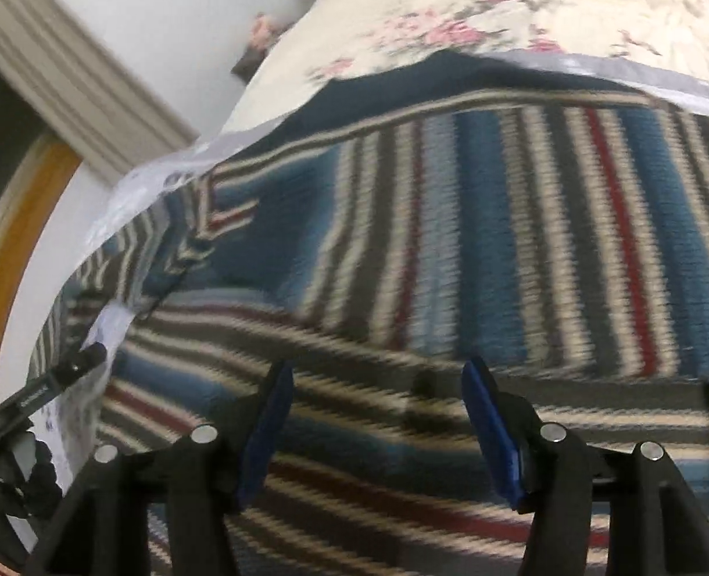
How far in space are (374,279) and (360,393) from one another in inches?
2.38

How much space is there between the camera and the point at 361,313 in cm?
18.7

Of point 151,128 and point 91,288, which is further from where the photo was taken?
point 151,128

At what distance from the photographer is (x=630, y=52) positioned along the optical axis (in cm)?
48.0

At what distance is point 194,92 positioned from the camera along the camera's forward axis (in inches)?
52.52

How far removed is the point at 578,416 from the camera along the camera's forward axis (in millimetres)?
130

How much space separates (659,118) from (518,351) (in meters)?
0.174

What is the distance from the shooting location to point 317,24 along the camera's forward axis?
94.0 centimetres

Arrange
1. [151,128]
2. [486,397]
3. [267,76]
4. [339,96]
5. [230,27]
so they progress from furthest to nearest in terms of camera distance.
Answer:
1. [230,27]
2. [151,128]
3. [267,76]
4. [339,96]
5. [486,397]

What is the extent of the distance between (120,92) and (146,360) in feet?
3.891

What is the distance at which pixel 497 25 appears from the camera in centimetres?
61.8

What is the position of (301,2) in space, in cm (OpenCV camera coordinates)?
(-29.7, -142.7, 136.3)

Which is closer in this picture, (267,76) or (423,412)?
(423,412)

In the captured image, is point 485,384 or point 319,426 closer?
point 485,384

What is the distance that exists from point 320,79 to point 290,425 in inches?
32.82

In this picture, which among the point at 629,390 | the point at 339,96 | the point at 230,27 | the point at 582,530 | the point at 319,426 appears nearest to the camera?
the point at 582,530

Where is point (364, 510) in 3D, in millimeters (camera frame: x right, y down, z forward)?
(3, 105, 146)

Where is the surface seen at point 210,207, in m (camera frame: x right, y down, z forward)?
(-0.159, -0.086, 0.363)

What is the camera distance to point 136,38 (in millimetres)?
962

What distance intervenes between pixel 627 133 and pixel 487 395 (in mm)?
180

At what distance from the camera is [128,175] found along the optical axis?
20.56 inches

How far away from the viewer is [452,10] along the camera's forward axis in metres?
0.708

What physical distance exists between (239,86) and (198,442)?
6.388 feet
